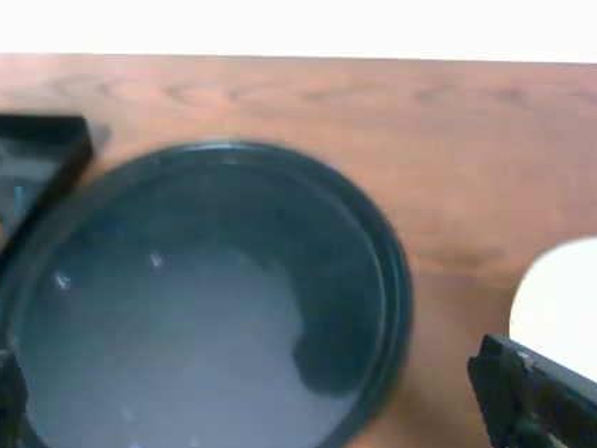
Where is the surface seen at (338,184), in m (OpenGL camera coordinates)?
(0.038, 0.040, -0.469)

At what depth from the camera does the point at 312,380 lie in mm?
346

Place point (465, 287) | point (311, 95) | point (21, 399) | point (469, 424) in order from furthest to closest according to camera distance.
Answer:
point (311, 95), point (465, 287), point (469, 424), point (21, 399)

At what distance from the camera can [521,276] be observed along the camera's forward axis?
16.02 inches

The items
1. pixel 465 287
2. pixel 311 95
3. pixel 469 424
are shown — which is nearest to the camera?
pixel 469 424

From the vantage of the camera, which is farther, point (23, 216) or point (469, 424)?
point (23, 216)

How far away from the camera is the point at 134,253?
0.427 m

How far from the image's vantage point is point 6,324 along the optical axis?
0.372 m

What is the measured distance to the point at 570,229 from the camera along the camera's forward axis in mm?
437

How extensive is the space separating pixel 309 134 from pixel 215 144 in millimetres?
113

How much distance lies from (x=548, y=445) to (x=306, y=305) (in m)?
0.304

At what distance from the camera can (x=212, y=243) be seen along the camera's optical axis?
433mm

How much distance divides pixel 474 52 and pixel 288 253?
399 mm

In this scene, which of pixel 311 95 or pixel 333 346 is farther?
pixel 311 95

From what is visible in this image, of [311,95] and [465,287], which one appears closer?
[465,287]

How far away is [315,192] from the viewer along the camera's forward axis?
18.48 inches

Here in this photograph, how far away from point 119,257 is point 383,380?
0.259 metres

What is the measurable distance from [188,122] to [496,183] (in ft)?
1.168

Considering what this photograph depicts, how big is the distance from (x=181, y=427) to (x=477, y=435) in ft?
0.662

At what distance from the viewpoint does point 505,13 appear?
0.584m

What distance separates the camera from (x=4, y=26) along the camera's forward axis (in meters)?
0.695

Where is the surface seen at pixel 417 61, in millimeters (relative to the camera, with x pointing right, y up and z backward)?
(156, 217, -633)

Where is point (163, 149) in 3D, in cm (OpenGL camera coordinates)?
(-15.3, 8.5, -50.1)
